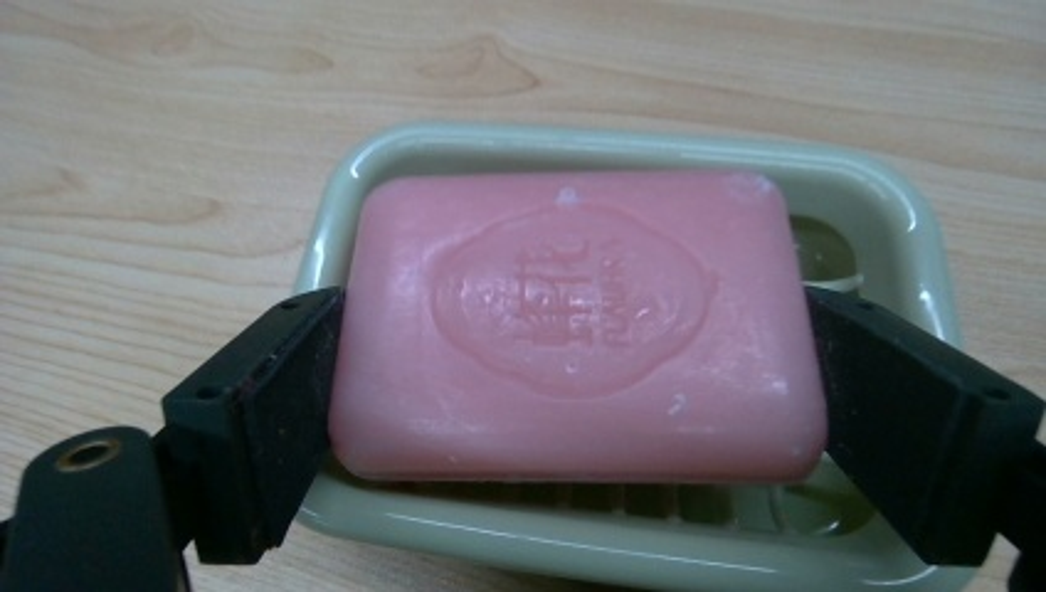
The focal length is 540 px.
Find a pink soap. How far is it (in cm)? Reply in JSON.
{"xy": [578, 339], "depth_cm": 8.5}
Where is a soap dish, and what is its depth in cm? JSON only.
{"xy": [659, 536], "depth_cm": 8.5}
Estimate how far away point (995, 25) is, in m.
0.16
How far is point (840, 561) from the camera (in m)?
0.08
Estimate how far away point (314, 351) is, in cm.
7.6
